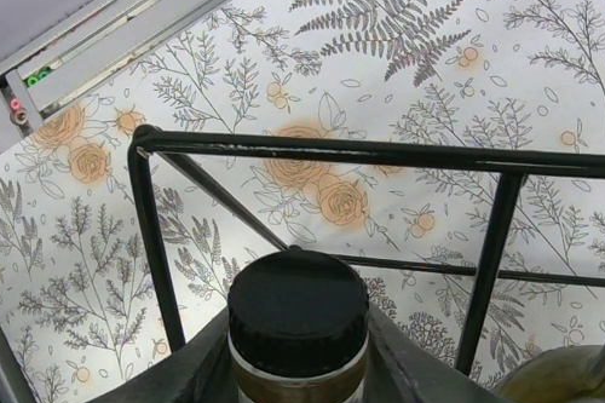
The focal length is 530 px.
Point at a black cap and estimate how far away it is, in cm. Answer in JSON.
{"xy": [298, 292], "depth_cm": 10.4}
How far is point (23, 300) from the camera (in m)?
0.34
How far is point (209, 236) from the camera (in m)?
0.33
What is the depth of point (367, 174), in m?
0.32
